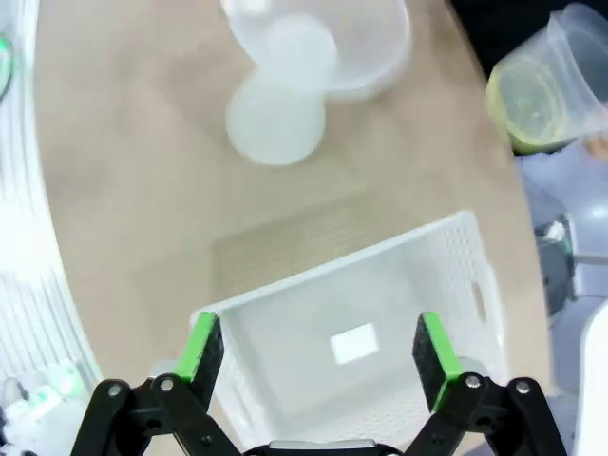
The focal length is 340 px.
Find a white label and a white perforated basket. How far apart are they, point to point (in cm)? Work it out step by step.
White label: pixel (353, 344), depth ≈ 37.7 cm
White perforated basket: pixel (296, 382), depth ≈ 36.4 cm
Difference across the image ≈ 7.7 cm
Depth difference = 37.7 − 36.4 = 1.3 cm
Distance = √(difference across the image² + depth difference²) = √(7.7² + 1.3²) = 7.8 cm
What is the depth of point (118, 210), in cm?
33.3
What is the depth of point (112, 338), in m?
0.329
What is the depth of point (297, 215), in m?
0.368
